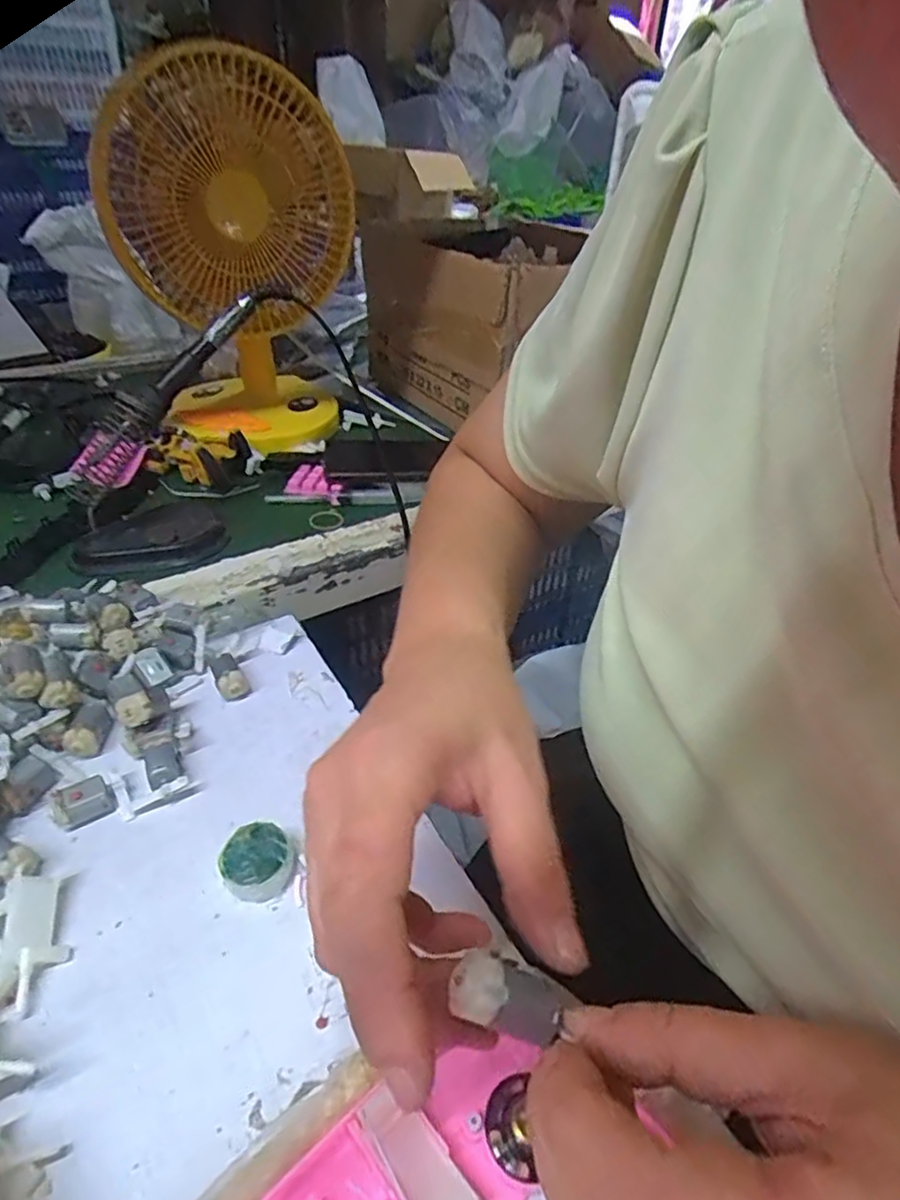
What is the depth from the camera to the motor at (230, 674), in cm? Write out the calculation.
Edge pixels: (216, 655), (241, 700)
True size parallel to the image plane ≈ 3.2 cm
Size in pixels = √((241 - 216)² + (700 - 655)²) = 51 px
Focal length ≈ 650 px
Depth = focal length · true size / size in pixels = 650 · 3.2 / 51 = 40.8 cm
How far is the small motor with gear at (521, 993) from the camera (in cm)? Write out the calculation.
Edge pixels: (451, 973), (562, 1026)
True size parallel to the image plane ≈ 3.2 cm
Size in pixels = √((562 - 451)² + (1026 - 973)²) = 123 px
Depth = focal length · true size / size in pixels = 650 · 3.2 / 123 = 16.9 cm
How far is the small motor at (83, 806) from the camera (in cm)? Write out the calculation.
Edge pixels: (52, 814), (114, 792)
True size parallel to the image plane ≈ 3.4 cm
Size in pixels = √((114 - 52)² + (814 - 792)²) = 66 px
Depth = focal length · true size / size in pixels = 650 · 3.4 / 66 = 33.5 cm
